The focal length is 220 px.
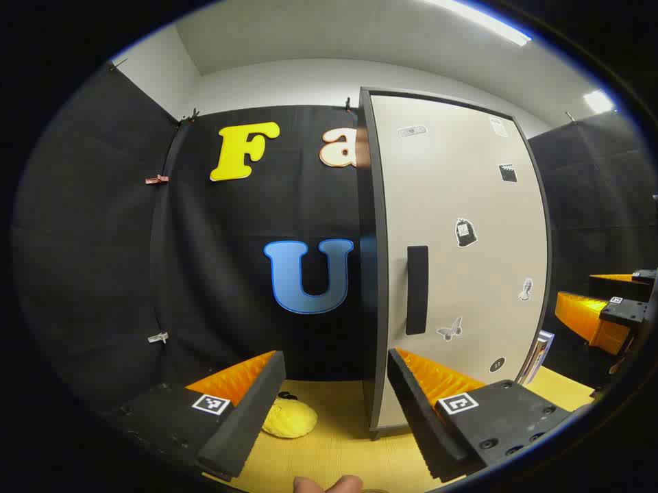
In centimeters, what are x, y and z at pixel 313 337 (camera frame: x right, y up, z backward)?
(-5.8, -37.8, -73.9)

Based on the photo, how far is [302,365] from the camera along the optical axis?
2.395 feet

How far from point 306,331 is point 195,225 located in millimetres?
617

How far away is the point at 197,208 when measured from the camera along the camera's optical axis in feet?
2.43

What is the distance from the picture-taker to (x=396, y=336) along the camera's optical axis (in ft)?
1.00

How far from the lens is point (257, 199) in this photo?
0.78 metres

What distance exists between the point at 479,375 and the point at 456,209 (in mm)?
377

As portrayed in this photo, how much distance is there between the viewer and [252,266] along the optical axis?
2.473 ft

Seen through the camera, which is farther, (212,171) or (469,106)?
(212,171)

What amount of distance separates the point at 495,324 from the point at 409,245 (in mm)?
245

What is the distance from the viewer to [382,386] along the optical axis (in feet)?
1.04

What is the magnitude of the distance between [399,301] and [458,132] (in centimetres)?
36.7

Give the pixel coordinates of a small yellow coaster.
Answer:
(289,418)

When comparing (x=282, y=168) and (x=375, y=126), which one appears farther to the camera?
(x=282, y=168)

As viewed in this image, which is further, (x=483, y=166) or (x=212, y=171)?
(x=212, y=171)

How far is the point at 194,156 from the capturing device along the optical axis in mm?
759

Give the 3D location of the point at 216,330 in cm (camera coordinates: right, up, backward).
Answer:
(-44.0, -36.9, -71.8)

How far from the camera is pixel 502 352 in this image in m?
0.29
